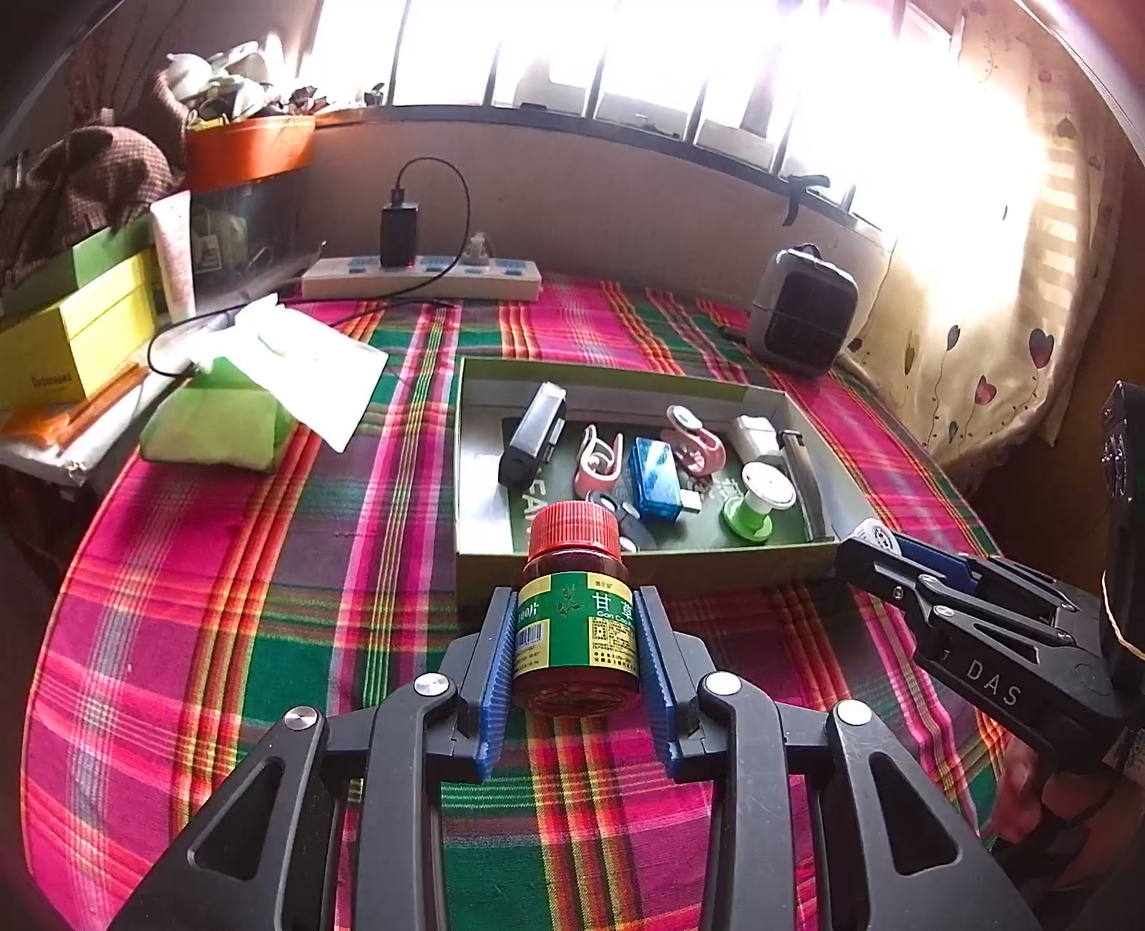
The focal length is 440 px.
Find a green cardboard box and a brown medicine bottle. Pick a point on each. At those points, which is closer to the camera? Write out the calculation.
Green cardboard box: pixel (645, 563), depth ≈ 17.3 cm
Brown medicine bottle: pixel (577, 631), depth ≈ 9.8 cm
Depths: 9.8 < 17.3
Answer: brown medicine bottle
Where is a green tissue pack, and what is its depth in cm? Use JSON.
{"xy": [222, 423], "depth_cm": 17.6}
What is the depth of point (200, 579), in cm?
15.0
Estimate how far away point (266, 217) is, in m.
0.388
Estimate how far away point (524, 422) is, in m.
0.227
